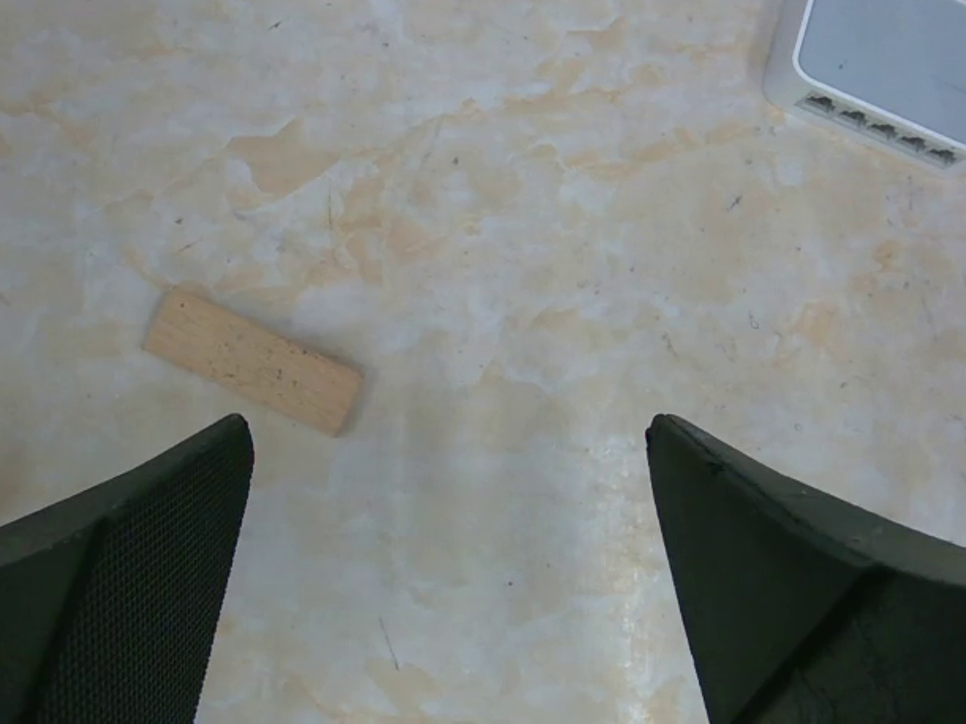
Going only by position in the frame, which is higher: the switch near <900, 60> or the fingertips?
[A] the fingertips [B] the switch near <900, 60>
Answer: [B] the switch near <900, 60>
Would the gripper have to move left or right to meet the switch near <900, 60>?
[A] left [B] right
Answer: [B] right
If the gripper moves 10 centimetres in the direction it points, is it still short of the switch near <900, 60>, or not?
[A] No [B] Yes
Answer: [B] Yes
